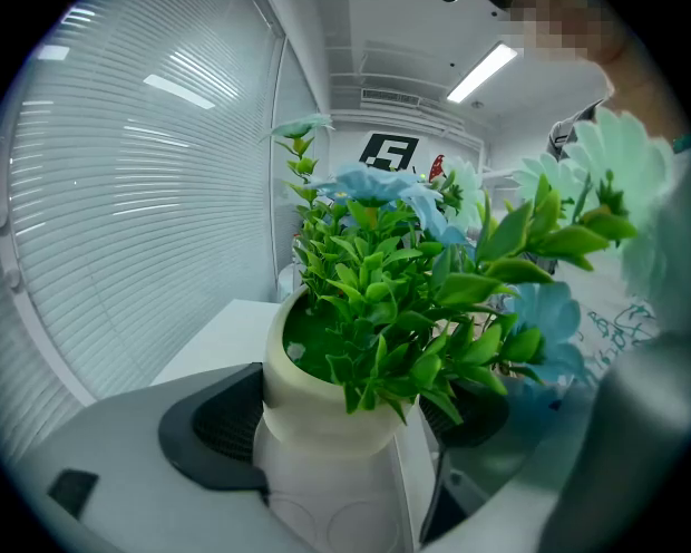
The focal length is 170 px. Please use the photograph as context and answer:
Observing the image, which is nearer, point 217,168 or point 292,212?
point 217,168

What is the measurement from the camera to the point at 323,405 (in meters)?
0.067

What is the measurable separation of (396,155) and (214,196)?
699 millimetres

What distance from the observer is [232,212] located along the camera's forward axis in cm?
64.1

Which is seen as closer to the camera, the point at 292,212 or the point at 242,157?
the point at 242,157

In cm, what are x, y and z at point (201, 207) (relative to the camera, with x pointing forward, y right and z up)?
(46.7, -51.3, 24.8)

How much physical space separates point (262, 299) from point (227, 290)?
32.6cm

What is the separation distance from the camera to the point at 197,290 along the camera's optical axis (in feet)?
1.613

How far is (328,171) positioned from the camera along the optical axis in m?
2.697

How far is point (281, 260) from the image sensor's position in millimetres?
1206

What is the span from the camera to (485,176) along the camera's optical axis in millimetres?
2403

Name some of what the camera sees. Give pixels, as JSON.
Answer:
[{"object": "cream pot", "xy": [322, 389]}]

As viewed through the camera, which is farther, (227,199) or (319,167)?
(319,167)

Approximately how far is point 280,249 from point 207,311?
0.720 meters

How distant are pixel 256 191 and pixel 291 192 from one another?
20.49 inches

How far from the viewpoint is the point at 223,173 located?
535 millimetres

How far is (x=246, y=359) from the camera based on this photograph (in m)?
0.350

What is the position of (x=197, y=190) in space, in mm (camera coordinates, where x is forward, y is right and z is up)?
(434, -509, 304)
